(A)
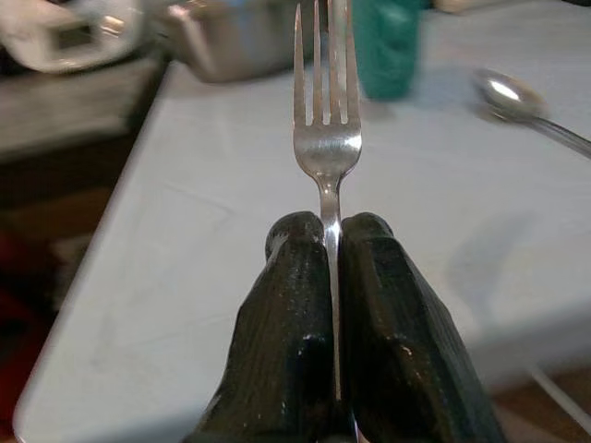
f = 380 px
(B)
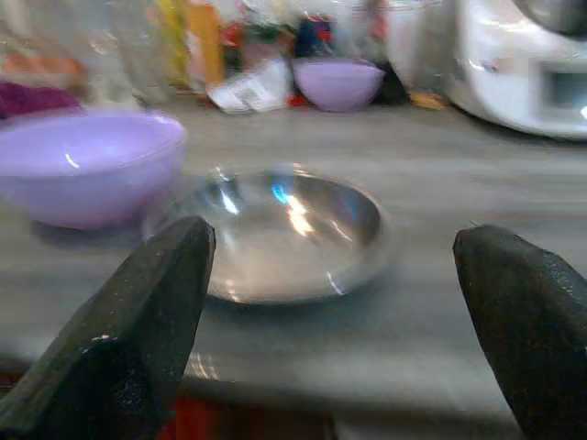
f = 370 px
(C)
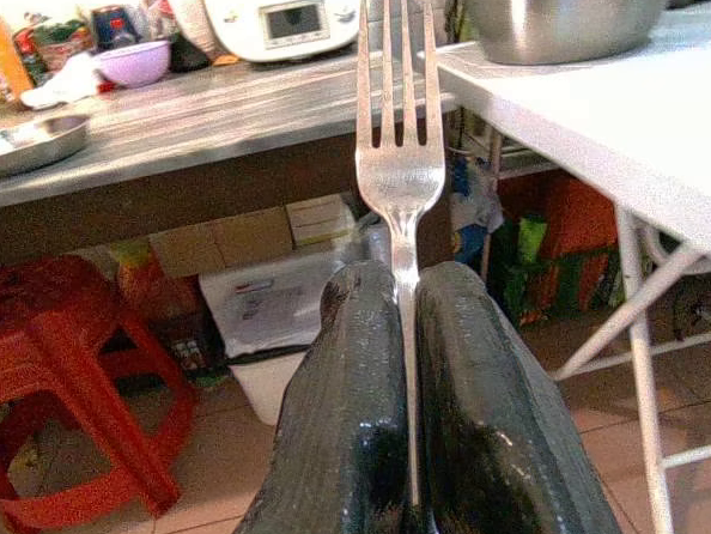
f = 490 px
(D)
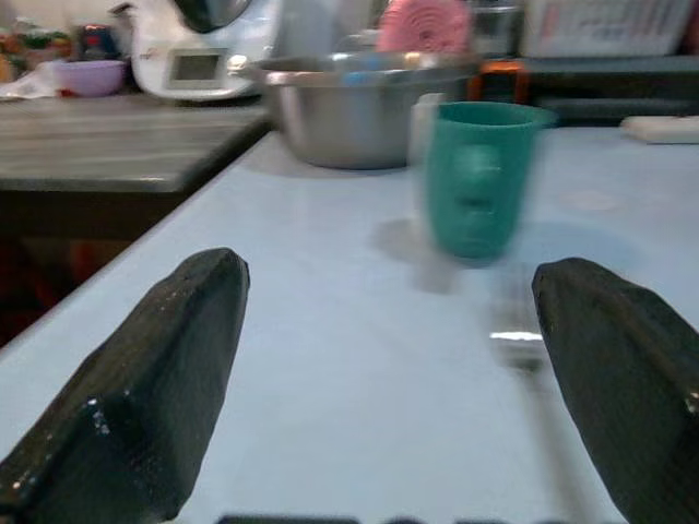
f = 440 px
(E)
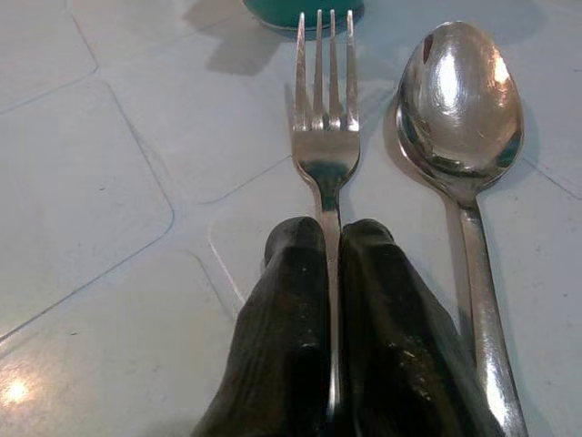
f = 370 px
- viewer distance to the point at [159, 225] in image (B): 24.2 centimetres.
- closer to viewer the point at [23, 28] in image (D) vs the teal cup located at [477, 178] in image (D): The teal cup located at [477, 178] in image (D).
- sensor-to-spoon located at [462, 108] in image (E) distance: 11.8 centimetres.
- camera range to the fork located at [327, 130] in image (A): 11.8 centimetres.
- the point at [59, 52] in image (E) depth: 18.4 centimetres.
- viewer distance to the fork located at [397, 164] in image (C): 12.1 centimetres.
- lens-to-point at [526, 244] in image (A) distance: 18.2 centimetres.
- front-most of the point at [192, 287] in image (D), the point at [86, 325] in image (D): The point at [192, 287] in image (D).
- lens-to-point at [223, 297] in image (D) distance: 8.4 centimetres.
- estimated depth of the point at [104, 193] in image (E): 12.8 centimetres.
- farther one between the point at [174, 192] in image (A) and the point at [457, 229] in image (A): The point at [174, 192] in image (A).
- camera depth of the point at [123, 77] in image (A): 78.2 centimetres.
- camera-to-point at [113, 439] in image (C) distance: 85.2 centimetres.
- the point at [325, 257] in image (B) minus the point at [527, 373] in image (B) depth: 17.3 centimetres.
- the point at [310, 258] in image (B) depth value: 24.4 centimetres.
